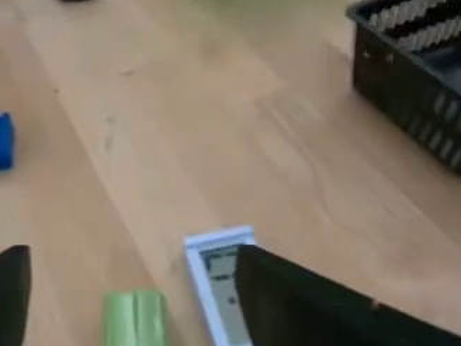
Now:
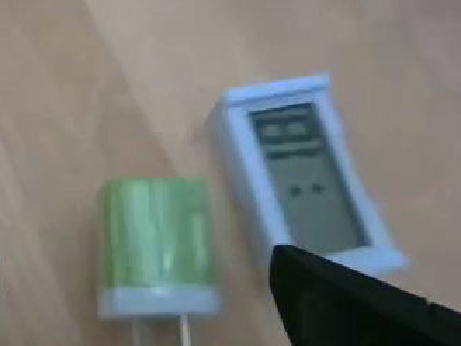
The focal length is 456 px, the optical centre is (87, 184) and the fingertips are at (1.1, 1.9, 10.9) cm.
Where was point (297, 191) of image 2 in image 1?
[232, 301]
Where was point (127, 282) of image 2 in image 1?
out of view
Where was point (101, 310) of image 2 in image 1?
out of view
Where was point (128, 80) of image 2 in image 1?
[129, 234]
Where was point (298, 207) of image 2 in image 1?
[233, 311]
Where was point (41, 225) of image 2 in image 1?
[69, 319]
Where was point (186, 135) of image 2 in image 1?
[167, 269]
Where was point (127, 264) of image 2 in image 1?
[115, 341]
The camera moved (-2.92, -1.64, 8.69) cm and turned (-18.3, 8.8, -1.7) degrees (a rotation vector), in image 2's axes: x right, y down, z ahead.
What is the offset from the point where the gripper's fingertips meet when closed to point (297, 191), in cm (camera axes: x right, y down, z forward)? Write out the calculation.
In image 1: (232, 301)
Lens distortion: small
Without the rotation = (232, 301) rotated by (18.3, -8.8, 1.7) degrees = (153, 154)
Parallax in x = 153 - 297 = -144 px
Pixels from centre = 153 - 87 = 66 px
Depth = (focal length × move right - pixels from centre × move ahead) / parallax = (456 × (-2.92) - 66 × 8.69) / (-144) = (-1331.52 - 573.54) / (-144) = -1905.06 / (-144) = 13.2 cm
Right of the camera = (x - centre x) × depth / focal length = (297 - 87) × 13.2 / 456 = 6.1 cm
Down from the camera = (y - centre y) × depth / focal length = (191 - 184) × 13.2 / 456 = 0.2 cm
From the fingertips = (right, down, depth) - fingertips = (6.1, 0.2, 13.2) - (1.1, 1.9, 10.9) = (5.0, -1.7, 2.3) cm
If I closed now, would that point be between the fingertips? no
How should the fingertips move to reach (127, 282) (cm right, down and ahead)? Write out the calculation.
In image 1: out of view, so can't triangulate
Depth ≈ 10.9 cm
Right of the camera = (x - centre x) × depth / focal length = (127 - 87) × 10.9 / 456 = 1.0 cm
Down from the camera = (y - centre y) × depth / focal length = (282 - 184) × 10.9 / 456 = 2.3 cm
From the fingertips = (right, down, depth) - fingertips = (1.0, 2.3, 10.9) - (1.1, 1.9, 10.9) = (-0.1, 0.4, 0.0) cm
If I closed now, would that point be between the fingertips? yes
